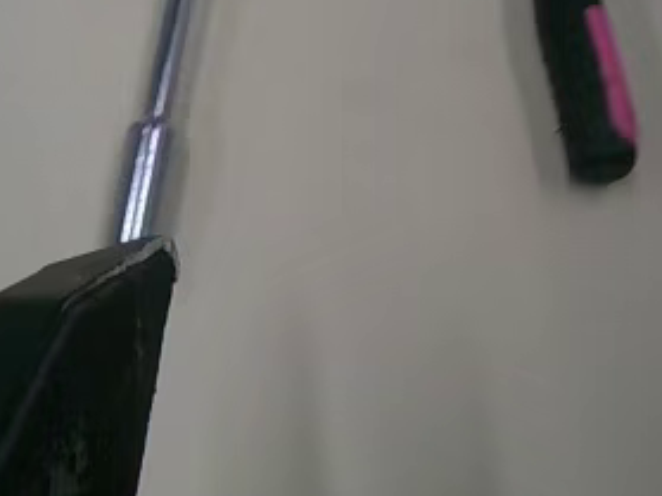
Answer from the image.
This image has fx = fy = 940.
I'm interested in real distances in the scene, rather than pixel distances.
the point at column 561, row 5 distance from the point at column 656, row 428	8cm
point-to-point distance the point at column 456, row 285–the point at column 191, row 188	5cm
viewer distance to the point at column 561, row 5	18cm
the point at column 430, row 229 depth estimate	18cm
